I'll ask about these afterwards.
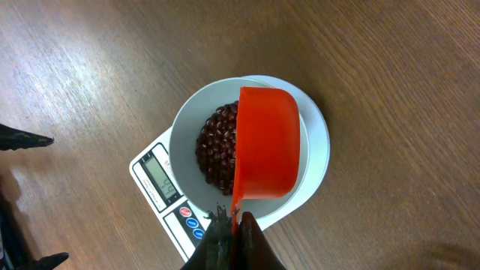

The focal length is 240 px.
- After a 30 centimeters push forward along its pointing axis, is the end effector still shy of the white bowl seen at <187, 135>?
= No
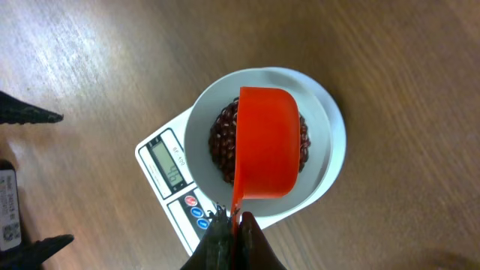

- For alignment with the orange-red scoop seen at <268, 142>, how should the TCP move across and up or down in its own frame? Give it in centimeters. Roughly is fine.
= right 1, up 3
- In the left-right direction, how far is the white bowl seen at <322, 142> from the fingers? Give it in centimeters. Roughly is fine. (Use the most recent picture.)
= right 7
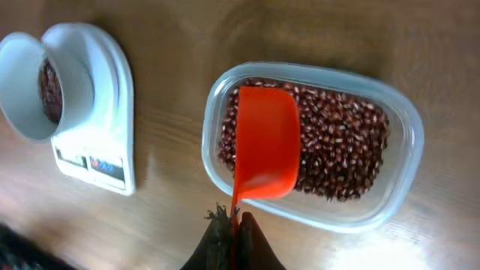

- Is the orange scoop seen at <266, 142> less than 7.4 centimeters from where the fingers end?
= Yes
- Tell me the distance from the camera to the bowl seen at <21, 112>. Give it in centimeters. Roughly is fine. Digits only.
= 31
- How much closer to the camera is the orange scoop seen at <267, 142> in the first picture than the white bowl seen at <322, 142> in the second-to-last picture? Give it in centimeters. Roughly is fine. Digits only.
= 10
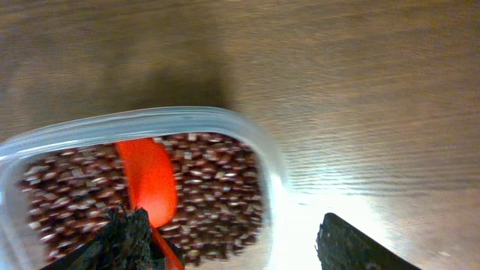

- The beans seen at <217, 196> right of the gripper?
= No
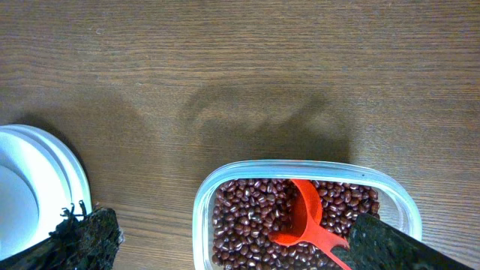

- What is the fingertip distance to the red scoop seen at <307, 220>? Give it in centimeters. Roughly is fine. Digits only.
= 11
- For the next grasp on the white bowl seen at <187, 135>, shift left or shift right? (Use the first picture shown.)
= left
